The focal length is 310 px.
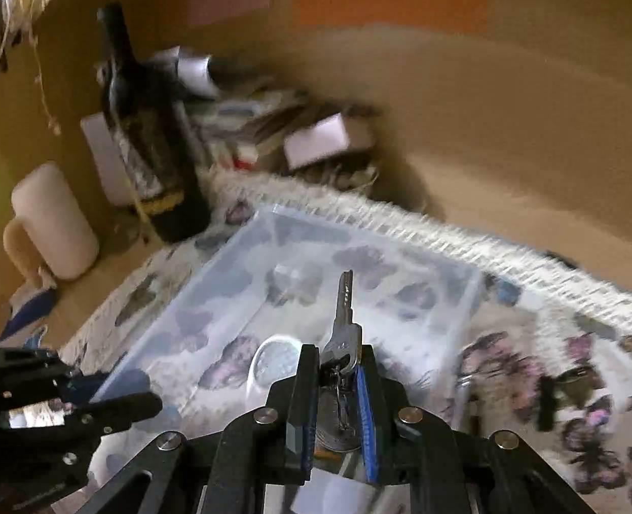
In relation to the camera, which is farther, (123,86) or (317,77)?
(317,77)

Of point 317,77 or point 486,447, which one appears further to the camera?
point 317,77

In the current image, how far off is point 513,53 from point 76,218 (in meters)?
0.517

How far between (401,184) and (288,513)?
34.3 centimetres

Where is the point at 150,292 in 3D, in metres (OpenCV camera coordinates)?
(-0.170, 0.033, 0.289)

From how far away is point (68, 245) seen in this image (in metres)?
0.313

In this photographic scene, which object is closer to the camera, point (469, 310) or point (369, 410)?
point (369, 410)

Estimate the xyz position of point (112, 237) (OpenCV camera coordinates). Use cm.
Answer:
(-30.1, -3.4, 39.2)

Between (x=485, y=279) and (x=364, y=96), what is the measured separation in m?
0.229

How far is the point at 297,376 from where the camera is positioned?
0.097 metres

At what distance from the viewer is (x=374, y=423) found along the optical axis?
0.246ft

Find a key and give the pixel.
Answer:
[343,318]

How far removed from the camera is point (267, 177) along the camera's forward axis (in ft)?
1.035

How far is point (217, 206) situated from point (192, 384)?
0.731ft

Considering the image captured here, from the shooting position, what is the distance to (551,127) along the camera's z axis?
0.218 meters

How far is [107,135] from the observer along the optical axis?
0.333 m

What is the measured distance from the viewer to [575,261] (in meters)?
0.270

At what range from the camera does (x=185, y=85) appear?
0.272 m
